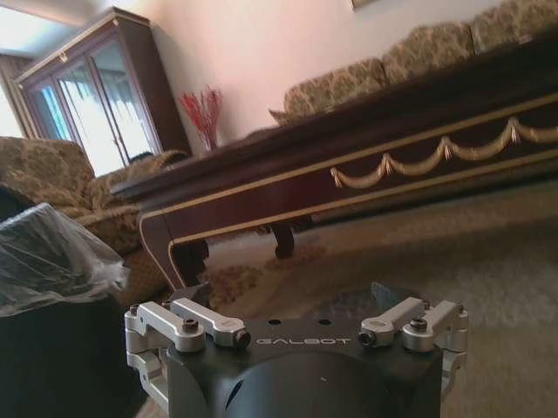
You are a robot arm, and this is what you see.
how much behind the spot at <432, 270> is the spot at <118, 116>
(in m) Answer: approx. 2.15 m
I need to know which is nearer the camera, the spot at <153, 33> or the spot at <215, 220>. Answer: the spot at <215, 220>
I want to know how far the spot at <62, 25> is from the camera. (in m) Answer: approx. 3.27 m
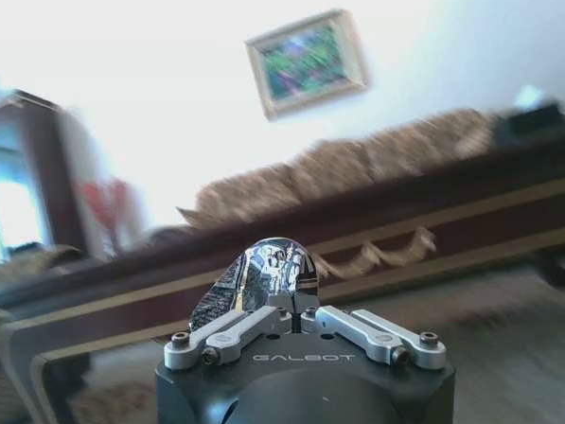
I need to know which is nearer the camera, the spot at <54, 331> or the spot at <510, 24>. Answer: the spot at <54, 331>
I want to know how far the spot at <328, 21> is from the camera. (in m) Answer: approx. 2.45 m
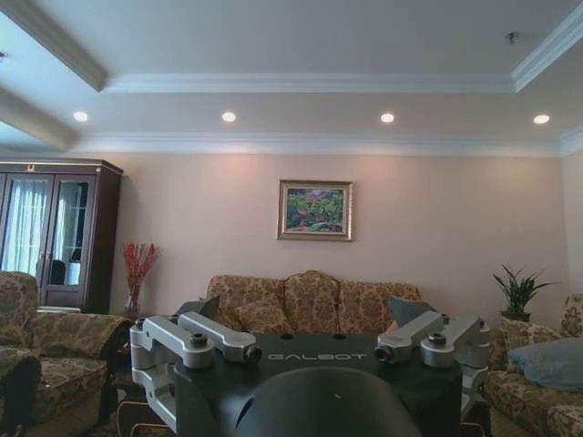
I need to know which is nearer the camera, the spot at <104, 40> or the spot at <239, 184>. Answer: the spot at <104, 40>
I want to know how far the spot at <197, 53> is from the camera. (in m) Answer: approx. 2.71 m
